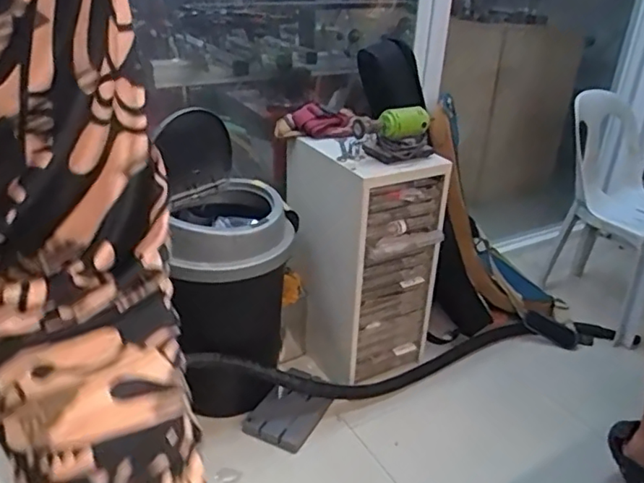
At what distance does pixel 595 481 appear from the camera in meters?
1.459

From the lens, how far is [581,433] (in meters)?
1.690

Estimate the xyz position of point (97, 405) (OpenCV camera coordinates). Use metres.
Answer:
(-0.112, 0.083, 0.292)

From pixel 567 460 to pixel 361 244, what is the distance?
86.7cm

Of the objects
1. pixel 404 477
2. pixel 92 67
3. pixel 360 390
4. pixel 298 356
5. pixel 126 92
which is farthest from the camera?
pixel 298 356

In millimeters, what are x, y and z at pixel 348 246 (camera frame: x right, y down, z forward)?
(71, 13, 1509)

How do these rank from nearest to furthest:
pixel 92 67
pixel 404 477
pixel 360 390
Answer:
pixel 92 67
pixel 404 477
pixel 360 390

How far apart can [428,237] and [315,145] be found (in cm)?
40.2

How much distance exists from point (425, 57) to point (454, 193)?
1.432 ft

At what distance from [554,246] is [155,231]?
2.657 meters

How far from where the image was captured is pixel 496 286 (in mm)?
1985

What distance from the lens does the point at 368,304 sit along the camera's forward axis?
157.9cm

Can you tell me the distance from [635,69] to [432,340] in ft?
4.480

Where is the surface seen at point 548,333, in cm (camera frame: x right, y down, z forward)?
(81.1, 33.0, 198.5)

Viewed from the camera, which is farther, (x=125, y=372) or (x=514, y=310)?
(x=514, y=310)

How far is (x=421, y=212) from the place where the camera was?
1.545m

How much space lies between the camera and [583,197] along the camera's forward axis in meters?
1.978

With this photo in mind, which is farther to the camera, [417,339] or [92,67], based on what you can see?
[417,339]

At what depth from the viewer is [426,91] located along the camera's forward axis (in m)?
1.698

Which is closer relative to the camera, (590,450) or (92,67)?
(92,67)

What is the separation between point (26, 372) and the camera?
29.9cm

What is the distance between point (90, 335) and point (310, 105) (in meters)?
1.400

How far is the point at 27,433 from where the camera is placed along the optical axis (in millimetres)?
294
